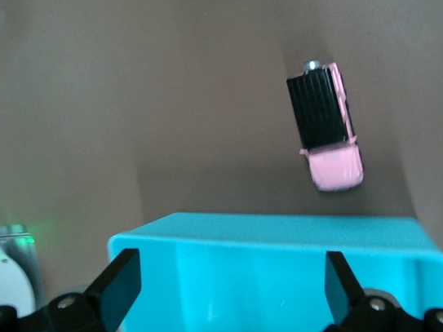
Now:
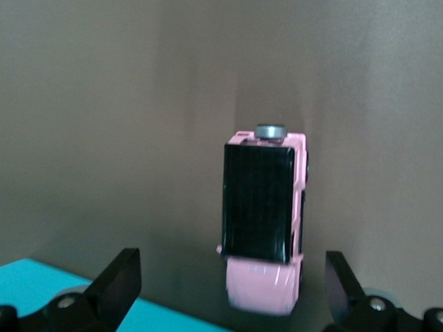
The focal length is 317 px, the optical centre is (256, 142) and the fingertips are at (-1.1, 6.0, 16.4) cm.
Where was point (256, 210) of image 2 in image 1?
[317, 113]
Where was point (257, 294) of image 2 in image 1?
[333, 173]
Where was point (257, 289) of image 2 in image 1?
[333, 170]
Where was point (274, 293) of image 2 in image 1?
[345, 168]
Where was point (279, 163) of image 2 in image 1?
[322, 79]
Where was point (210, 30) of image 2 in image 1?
[253, 21]
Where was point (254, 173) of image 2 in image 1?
[309, 90]
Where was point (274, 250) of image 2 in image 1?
[335, 134]
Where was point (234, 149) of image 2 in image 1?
[293, 81]
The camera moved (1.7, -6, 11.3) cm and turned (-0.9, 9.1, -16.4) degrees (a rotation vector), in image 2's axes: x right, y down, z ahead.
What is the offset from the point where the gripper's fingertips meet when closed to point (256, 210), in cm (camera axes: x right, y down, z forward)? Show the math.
In image 1: (317, 113)
Lens distortion: small
Corrected for the turn = (317, 113) rotated by (0.9, -9.1, 16.4) degrees = (273, 120)
Disparity in y = 120 - 210 = -90 px
Pixels from centre = 120 - 142 = -22 px
Depth = (focal length * move down - pixels from centre * move ahead) / disparity = (317 * (-6) - (-22) * 11.3) / (-90) = (-1902 - (-248.6)) / (-90) = -1653.4 / (-90) = 18.4 cm
Right of the camera = (x - centre x) * depth / focal length = (256 - 256) * 18.4 / 317 = 0.0 cm
Down from the camera = (y - centre y) * depth / focal length = (210 - 142) * 18.4 / 317 = 3.9 cm
Offset = (right, down, depth) - fingertips = (0.0, 3.9, 18.4) - (-1.1, 6.0, 16.4) = (1.1, -2.1, 2.0) cm
Between the fingers? no
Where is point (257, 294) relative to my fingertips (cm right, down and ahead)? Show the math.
In image 1: (333, 173)
Lens distortion: small
Corrected for the turn = (333, 173) rotated by (0.9, -9.1, 16.4) degrees = (271, 180)
Disparity in y = 180 - 294 = -114 px
Pixels from centre = 180 - 142 = 38 px
Depth = (focal length * move down - pixels from centre * move ahead) / disparity = (317 * (-6) - 38 * 11.3) / (-114) = (-1902 - 429.4) / (-114) = -2331.4 / (-114) = 20.5 cm
Right of the camera = (x - centre x) * depth / focal length = (257 - 256) * 20.5 / 317 = 0.1 cm
Down from the camera = (y - centre y) * depth / focal length = (294 - 142) * 20.5 / 317 = 9.8 cm
Offset = (right, down, depth) - fingertips = (0.1, 9.8, 20.5) - (-1.1, 6.0, 16.4) = (1.2, 3.8, 4.1) cm
Between the fingers? no
